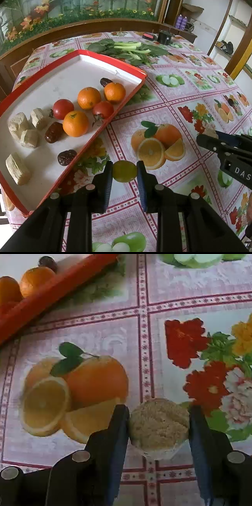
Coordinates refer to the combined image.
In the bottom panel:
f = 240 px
To pick up the brown crumbly cake located at (159, 427), how wide is it across? Tell me briefly.
Answer: Best guess: 27 millimeters.
Hey, which is nearer the camera, the brown crumbly cake located at (159, 427) or the tray located at (9, 320)? Tell me briefly.
Answer: The brown crumbly cake is nearer.
Could you tell me how far apart the tray located at (9, 320) and the brown crumbly cake located at (159, 427) really are? Tell me briefly.
Answer: Straight line: 148 millimeters.
